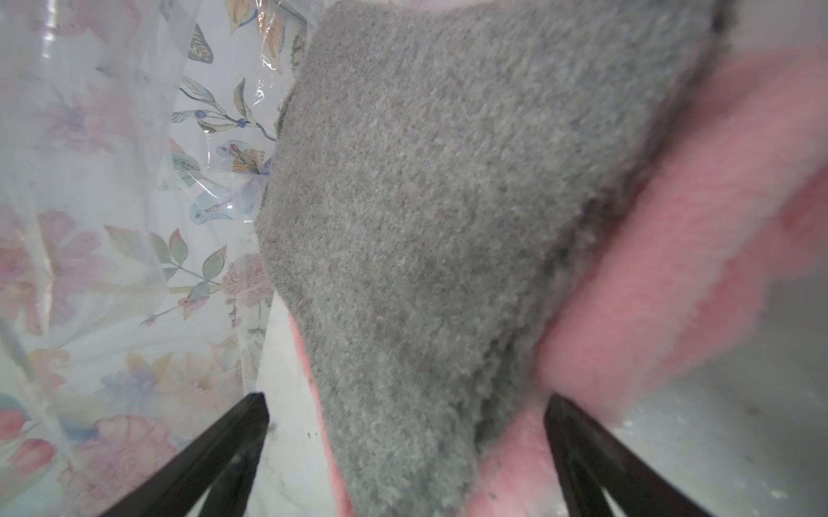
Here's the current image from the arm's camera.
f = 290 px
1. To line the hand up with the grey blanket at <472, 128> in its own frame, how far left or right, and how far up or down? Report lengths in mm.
Right: 25 mm, up: 77 mm.
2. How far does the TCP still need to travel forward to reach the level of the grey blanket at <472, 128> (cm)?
5.5 cm.
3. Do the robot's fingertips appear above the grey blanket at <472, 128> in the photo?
No.
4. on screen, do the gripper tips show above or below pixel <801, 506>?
Above.
